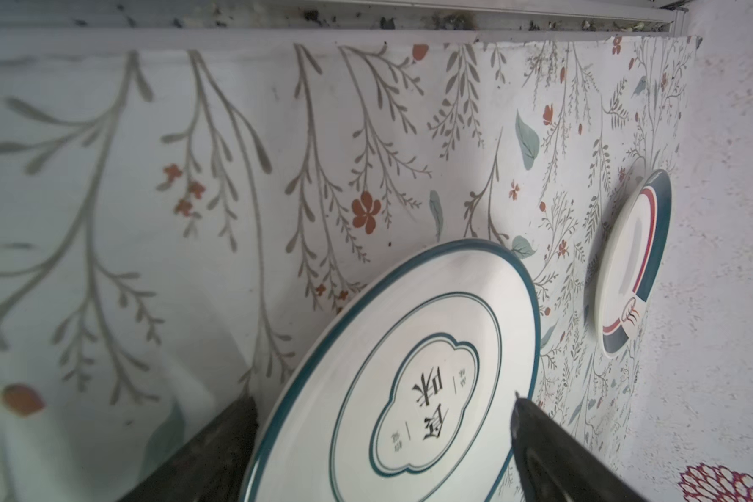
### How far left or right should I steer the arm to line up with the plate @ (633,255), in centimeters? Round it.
Right: 28 cm

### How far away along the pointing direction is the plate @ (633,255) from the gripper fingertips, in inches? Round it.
8 in

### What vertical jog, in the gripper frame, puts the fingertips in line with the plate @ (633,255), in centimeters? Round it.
Down: 5 cm

